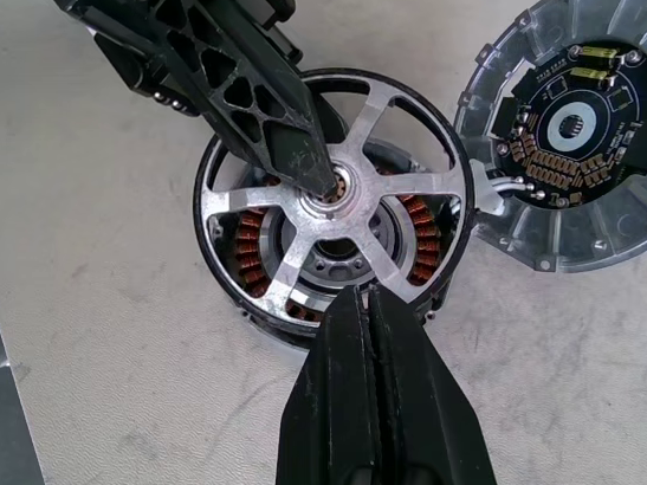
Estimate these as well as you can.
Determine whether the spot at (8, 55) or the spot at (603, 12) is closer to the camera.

spot at (603, 12)

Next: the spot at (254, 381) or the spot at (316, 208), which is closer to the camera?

spot at (316, 208)

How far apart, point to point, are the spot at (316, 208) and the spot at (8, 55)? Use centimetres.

22.1

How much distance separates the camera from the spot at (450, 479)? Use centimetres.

5.8

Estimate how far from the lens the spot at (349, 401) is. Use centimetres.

6.8

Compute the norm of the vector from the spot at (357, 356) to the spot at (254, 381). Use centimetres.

10.5

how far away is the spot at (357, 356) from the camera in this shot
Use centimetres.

7.6

